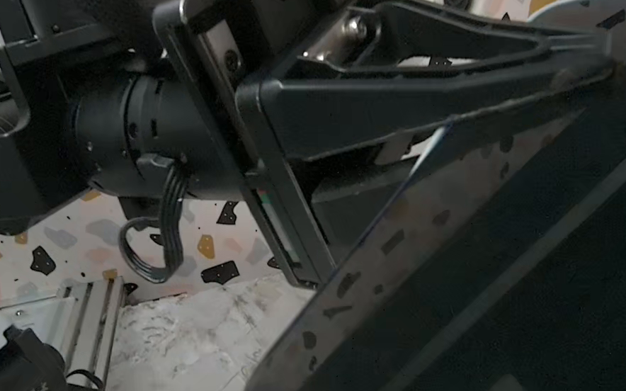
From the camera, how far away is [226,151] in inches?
5.56

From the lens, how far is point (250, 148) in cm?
13.9

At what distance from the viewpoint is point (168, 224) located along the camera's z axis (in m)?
0.183

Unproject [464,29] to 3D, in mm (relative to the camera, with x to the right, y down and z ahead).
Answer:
(42, -43, 130)

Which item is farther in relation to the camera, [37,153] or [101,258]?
[101,258]

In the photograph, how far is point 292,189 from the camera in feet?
0.447

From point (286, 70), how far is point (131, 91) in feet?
0.264

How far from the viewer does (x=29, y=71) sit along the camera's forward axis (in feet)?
0.634

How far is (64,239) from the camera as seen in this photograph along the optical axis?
0.685 meters

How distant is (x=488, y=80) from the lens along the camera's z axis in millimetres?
106

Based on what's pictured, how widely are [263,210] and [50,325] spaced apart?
0.600m

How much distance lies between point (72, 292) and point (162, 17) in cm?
66.6

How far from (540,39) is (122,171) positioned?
154 millimetres

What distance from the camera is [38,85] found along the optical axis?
0.644 feet

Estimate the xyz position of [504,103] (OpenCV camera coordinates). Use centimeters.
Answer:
(4.3, -1.9, 10.6)

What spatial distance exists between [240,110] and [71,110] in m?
0.111

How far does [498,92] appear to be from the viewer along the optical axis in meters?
0.105

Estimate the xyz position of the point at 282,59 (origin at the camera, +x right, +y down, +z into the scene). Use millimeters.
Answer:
(-8, -35, 130)

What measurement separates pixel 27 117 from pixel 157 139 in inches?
2.59
